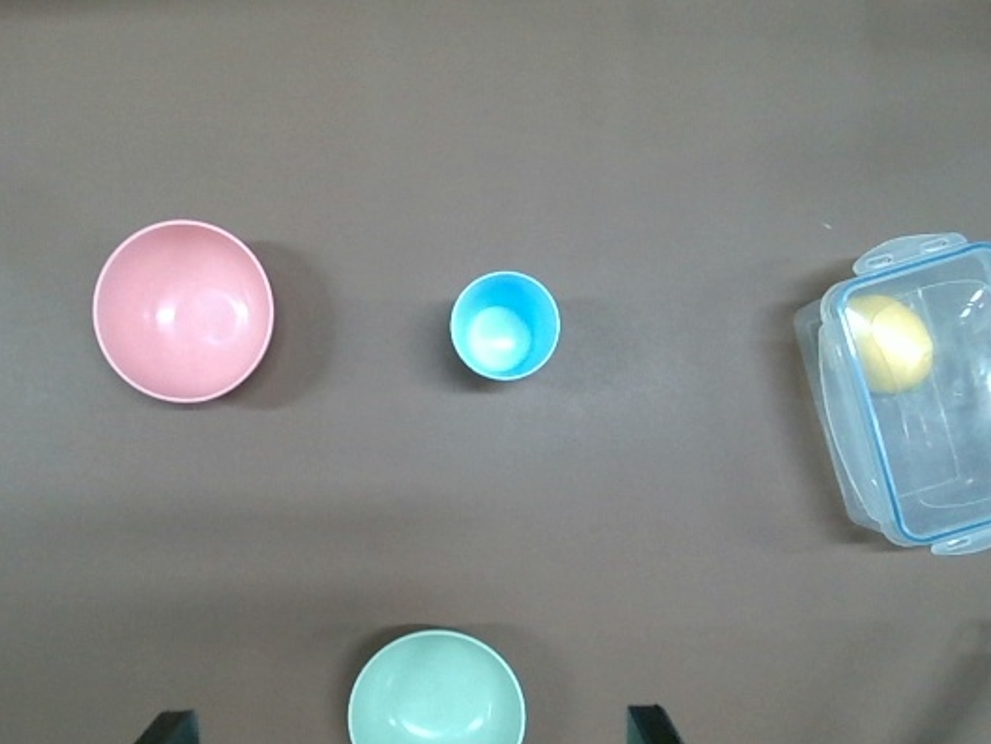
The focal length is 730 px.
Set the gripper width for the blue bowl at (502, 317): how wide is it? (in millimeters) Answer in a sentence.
From the image, the width of the blue bowl at (502, 317) is estimated at 82 mm.
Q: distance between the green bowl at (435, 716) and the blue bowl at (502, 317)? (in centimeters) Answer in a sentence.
A string stretched from the green bowl at (435, 716) to the blue bowl at (502, 317) would measure 33.2 cm.
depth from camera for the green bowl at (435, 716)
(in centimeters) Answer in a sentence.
The distance between the lens and the green bowl at (435, 716) is 59.9 cm.
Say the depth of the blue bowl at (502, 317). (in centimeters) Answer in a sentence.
The range from the camera to the blue bowl at (502, 317) is 58.3 cm.
